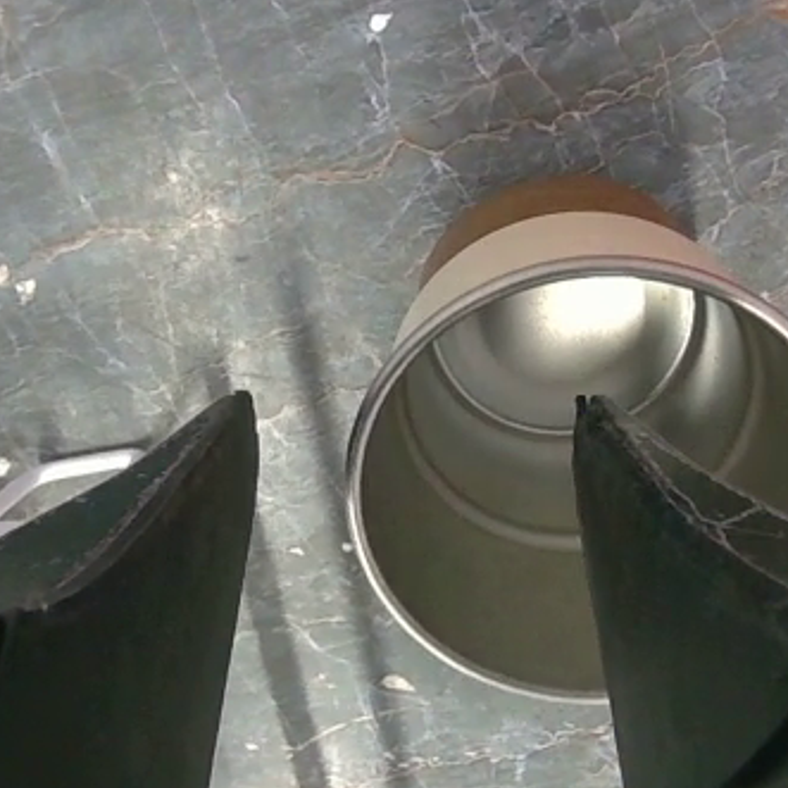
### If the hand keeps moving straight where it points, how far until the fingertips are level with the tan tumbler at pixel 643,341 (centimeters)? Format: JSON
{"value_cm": 5}

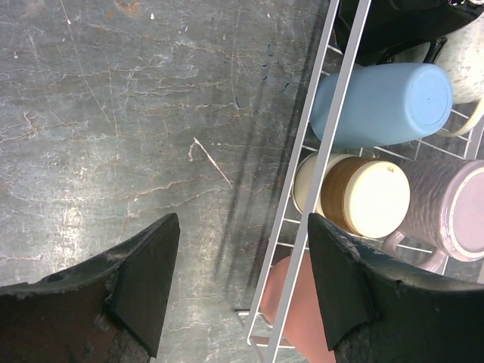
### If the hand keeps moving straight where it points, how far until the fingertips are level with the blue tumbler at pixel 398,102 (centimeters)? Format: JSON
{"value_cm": 10}

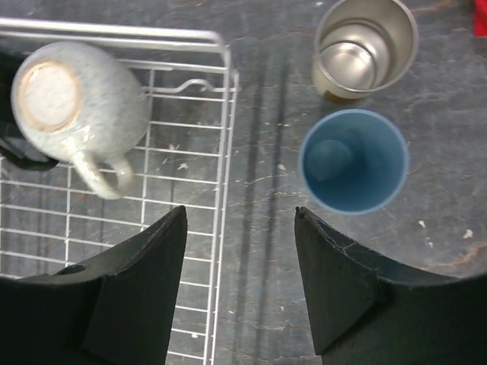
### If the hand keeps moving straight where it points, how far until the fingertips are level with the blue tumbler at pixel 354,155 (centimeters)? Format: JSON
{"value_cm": 14}

